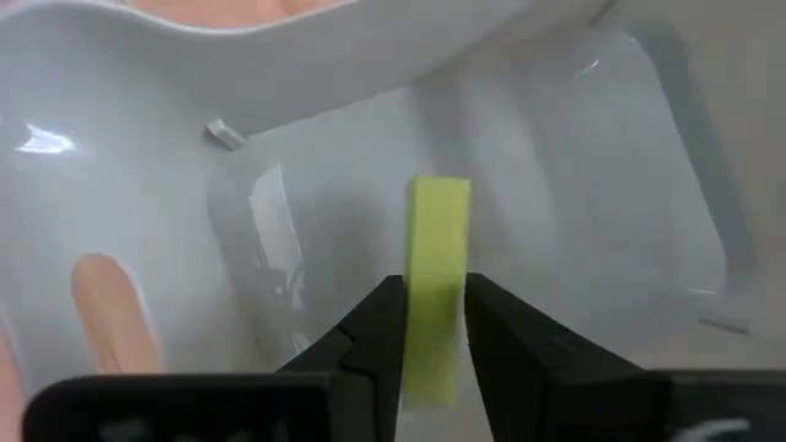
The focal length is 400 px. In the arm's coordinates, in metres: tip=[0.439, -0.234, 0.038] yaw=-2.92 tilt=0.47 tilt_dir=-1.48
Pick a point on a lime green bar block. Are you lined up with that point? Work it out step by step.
Lime green bar block: pixel (440, 194)
Where the gripper would land: (438, 290)
Error right in the image ≈ -0.002 m
Error up in the image ≈ 0.025 m
Image right, in the arm's axes = (cos(yaw), sin(yaw)) = (cos(-2.92), sin(-2.92)) = (-0.976, -0.220)
Image up, in the arm's axes = (-sin(yaw), cos(yaw)) = (0.220, -0.976)
Move = error right × image right + error up × image up = -0.002 × (-0.976, -0.220) + 0.025 × (0.220, -0.976) = (0.007, -0.024) m
Goal = tip + move = (0.439, -0.234) + (0.007, -0.024) = (0.446, -0.258) m
Length of the move = √(0.007² + (-0.024)²) = 0.025 m
Lined up (within 0.02 m)? 0.025 ≥ 0.02, so no
